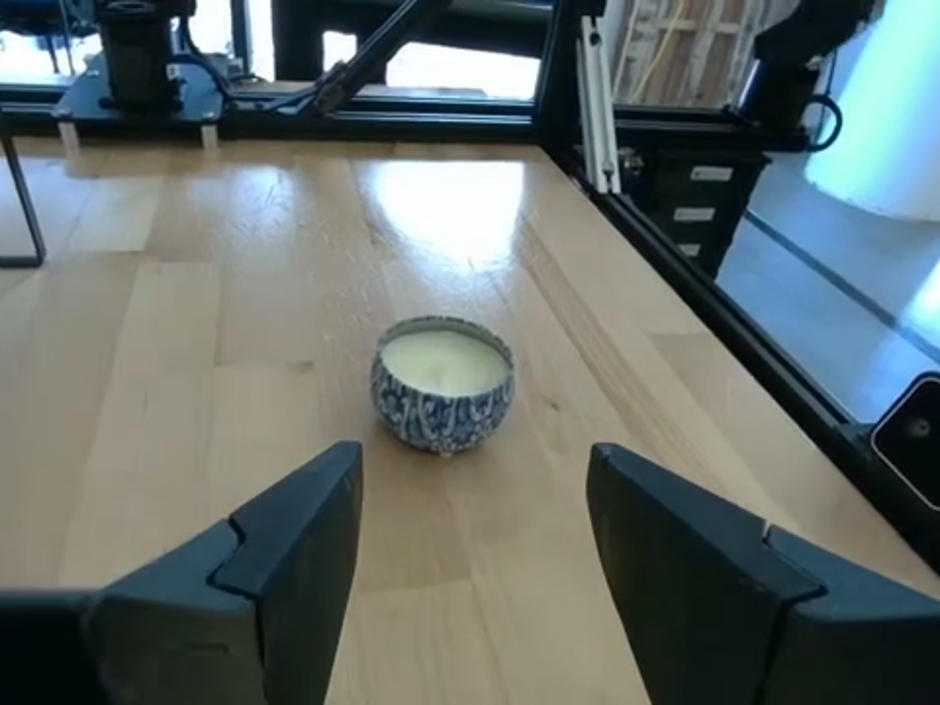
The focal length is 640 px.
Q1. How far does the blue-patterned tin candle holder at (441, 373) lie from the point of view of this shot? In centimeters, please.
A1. That's 27.1 cm.

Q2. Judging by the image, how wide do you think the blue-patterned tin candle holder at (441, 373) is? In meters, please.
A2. Just about 0.058 m.

